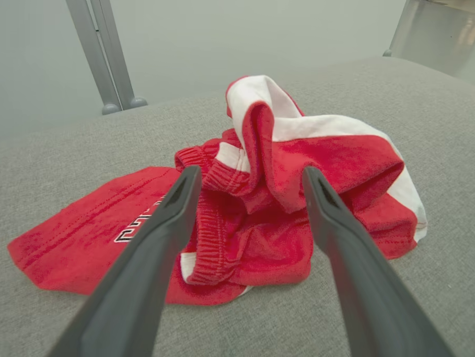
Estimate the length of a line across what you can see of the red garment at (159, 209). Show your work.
Real size: about 24.7 cm
Endpoints: (9, 249), (394, 148)
Size in the image = sqrt((394 - 9)^2 + (249 - 148)^2) = 398 px
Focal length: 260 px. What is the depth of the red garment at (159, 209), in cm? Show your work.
Depth = focal length * real size / size in the image = 260 * 24.7 / 398 = 16.1 cm
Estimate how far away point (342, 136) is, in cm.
16.3
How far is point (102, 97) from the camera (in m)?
0.59
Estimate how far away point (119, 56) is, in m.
0.56
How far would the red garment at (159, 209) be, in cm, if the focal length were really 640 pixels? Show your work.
Depth = focal length * real size / size in the image = 640 * 24.7 / 398 = 39.7 cm
